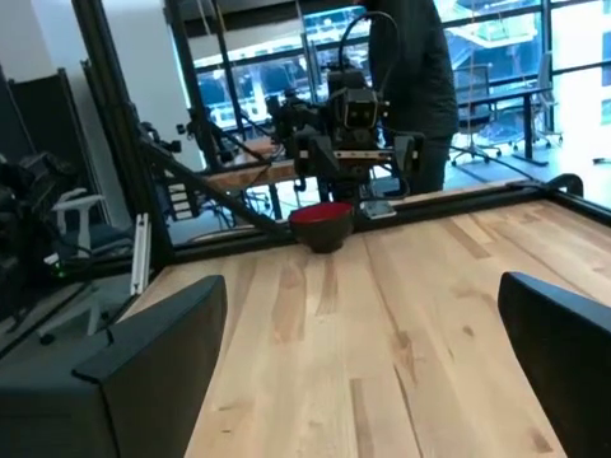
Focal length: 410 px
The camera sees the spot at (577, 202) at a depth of 25.8 inches.
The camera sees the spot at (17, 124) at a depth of 120.1 inches.
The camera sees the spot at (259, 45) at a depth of 173.4 inches.
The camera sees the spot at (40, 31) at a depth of 124.5 inches.
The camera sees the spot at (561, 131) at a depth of 159.7 inches.
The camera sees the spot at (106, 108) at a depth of 28.2 inches.
